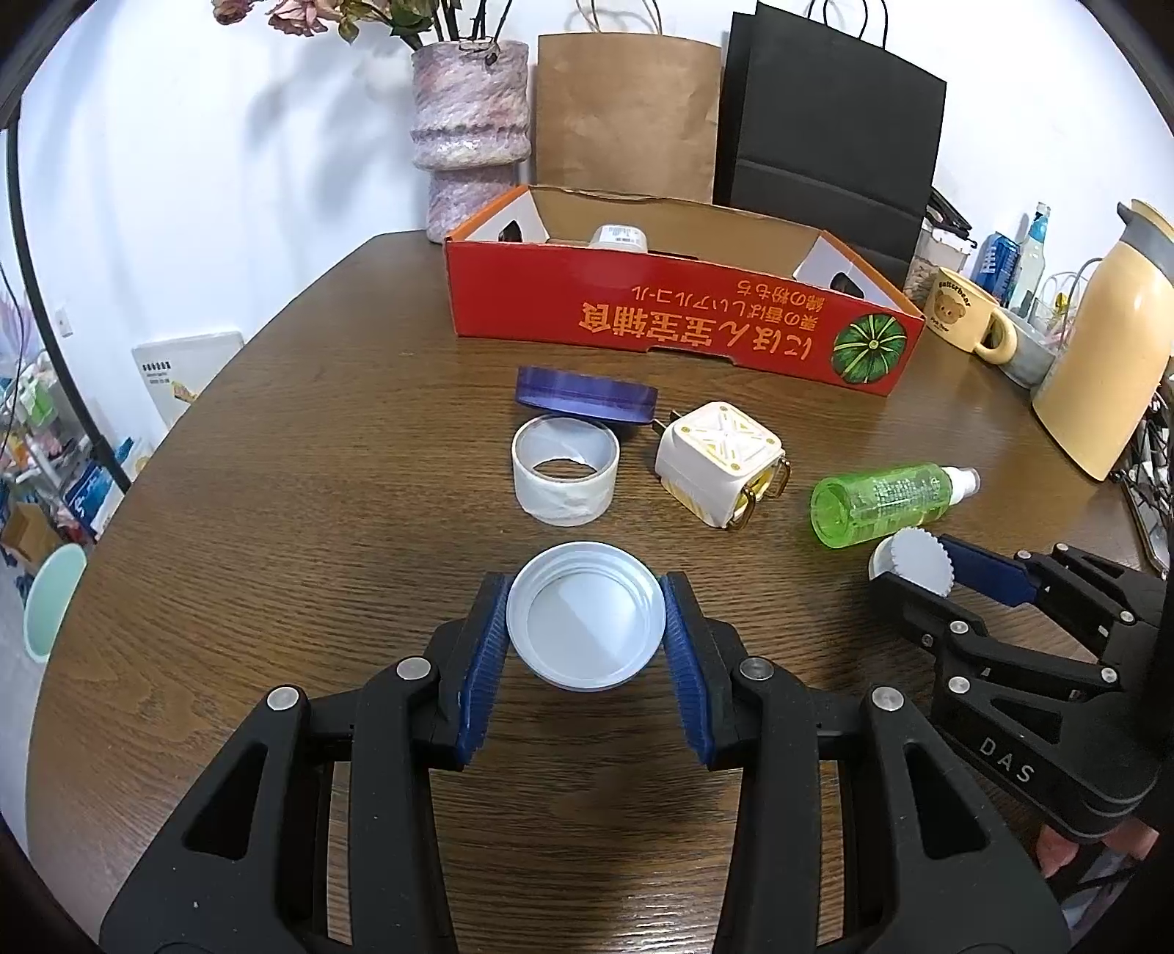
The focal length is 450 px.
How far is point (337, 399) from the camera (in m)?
0.24
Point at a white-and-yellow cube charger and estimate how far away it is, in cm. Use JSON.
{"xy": [720, 462], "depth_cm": 17.1}
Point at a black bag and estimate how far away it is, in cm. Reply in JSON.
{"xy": [829, 125], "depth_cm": 31.9}
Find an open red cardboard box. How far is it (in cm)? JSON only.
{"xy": [660, 322], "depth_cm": 26.8}
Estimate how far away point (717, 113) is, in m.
0.36
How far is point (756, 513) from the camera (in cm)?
19.5
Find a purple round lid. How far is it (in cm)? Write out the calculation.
Pixel: (585, 392)
Edges: (516, 385), (654, 408)
Apparent size = √((654 − 516)² + (408 − 385)²) = 140 px
Actual size ≈ 6.1 cm
Distance = focal length × actual size / apparent size = 450 × 6.1 / 140 = 19.6 cm
